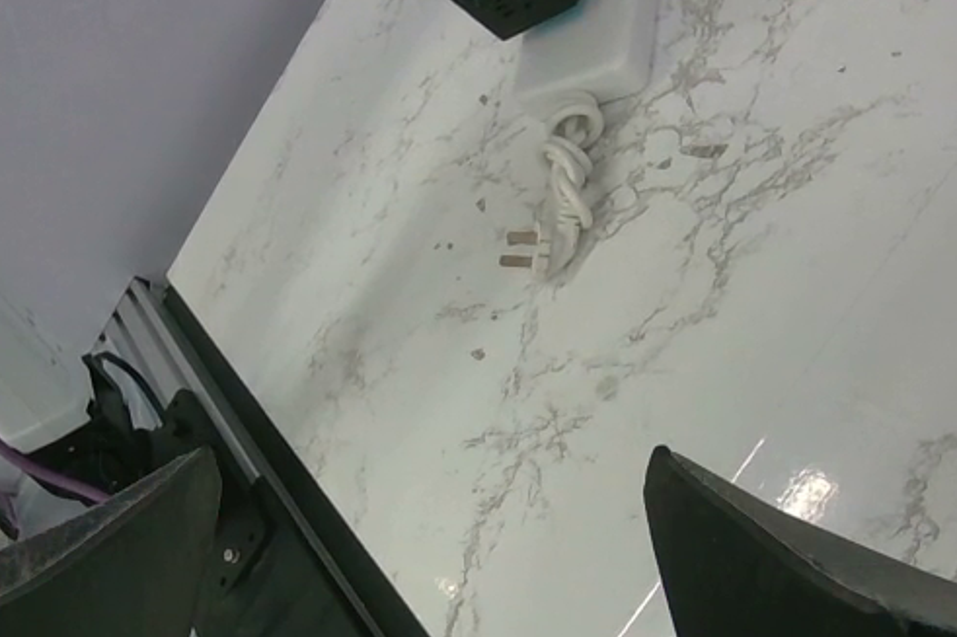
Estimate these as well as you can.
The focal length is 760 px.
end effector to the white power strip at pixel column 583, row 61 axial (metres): 0.329
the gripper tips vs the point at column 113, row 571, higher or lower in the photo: higher
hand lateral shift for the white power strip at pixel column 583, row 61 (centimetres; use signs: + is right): 8.6
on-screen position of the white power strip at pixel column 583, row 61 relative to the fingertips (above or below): above
